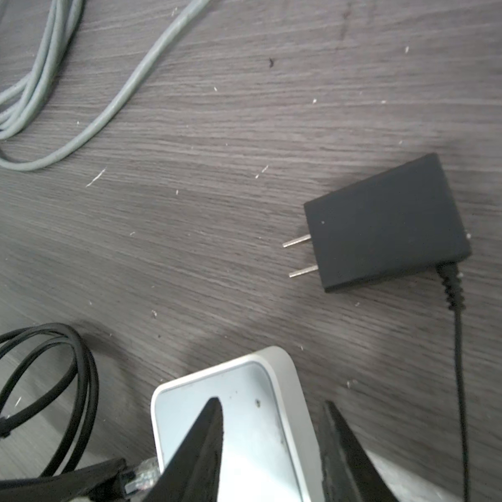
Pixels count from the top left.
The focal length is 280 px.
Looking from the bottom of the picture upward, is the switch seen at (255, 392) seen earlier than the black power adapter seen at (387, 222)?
Yes
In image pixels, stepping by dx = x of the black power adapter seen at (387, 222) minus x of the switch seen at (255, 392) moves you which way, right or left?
Right
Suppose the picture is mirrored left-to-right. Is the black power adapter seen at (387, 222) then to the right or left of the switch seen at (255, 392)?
Left
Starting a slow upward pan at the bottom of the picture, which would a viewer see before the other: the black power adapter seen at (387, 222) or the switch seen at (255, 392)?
The switch
